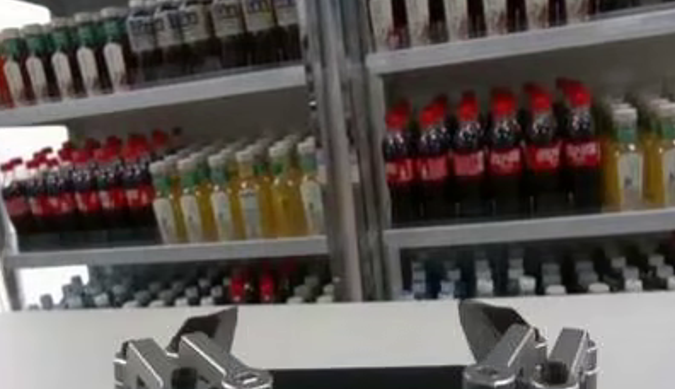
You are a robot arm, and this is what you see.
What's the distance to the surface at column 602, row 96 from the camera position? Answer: 1.31 meters.
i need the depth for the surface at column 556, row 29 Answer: 1.03 meters.
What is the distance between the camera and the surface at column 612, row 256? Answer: 1.23 meters.
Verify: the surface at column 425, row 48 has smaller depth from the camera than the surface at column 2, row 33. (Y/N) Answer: Y.
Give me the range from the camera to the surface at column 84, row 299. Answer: 1.41 meters.
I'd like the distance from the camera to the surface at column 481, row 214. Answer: 1.14 meters.
